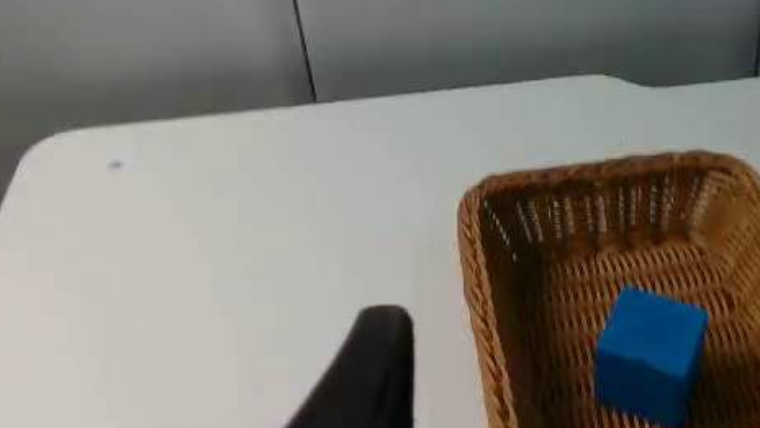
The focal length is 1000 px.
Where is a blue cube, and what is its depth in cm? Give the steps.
Pixel: (649, 346)
Opposite edges: (631, 414), (664, 299)
Size in pixels = √((664 - 631)² + (414 - 299)²) = 120 px
Real size ≈ 6.8 cm
Distance = focal length × real size / size in pixels = 1000 × 6.8 / 120 = 56.7 cm
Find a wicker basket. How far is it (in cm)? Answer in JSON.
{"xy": [685, 227], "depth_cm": 68.4}
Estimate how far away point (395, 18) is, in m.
0.88
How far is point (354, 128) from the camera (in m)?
0.84
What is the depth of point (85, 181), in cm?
81.2
